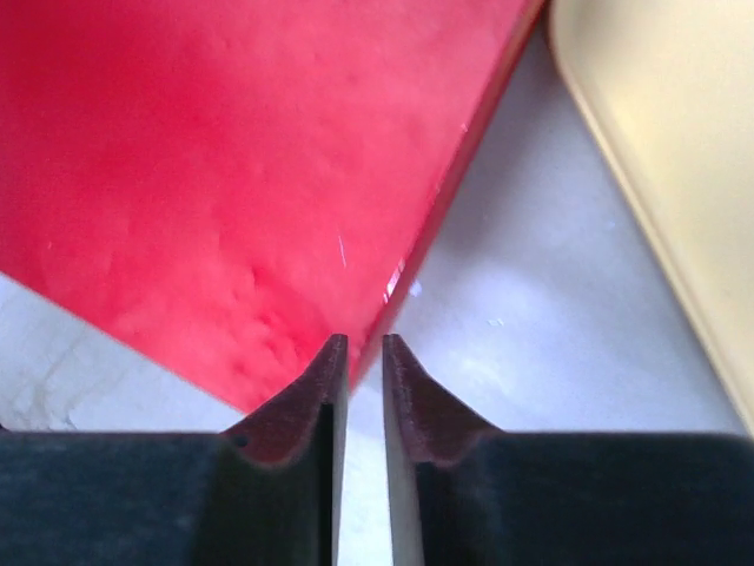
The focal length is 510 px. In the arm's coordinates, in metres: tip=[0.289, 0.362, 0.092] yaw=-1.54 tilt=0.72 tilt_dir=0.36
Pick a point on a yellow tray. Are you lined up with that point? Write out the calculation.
Yellow tray: at (712, 81)
Where the gripper would land if it went straight down: (387, 318)
Gap right in the image ≈ 0.102 m
Gap up in the image ≈ 0.079 m
Image right, in the arm's axes = (cos(yaw), sin(yaw)) = (cos(-1.54), sin(-1.54)) = (0.031, -1.000)
Image up, in the arm's axes = (-sin(yaw), cos(yaw)) = (1.000, 0.031)
Move = gap right * image right + gap up * image up = 0.102 * (0.031, -1.000) + 0.079 * (1.000, 0.031) = (0.082, -0.100) m
New position = tip + move = (0.289, 0.362) + (0.082, -0.100) = (0.371, 0.262) m
Distance to move = sqrt(0.082^2 + (-0.100)^2) = 0.129 m
Lined up (within 0.02 m)? 0.129 >= 0.02, so no
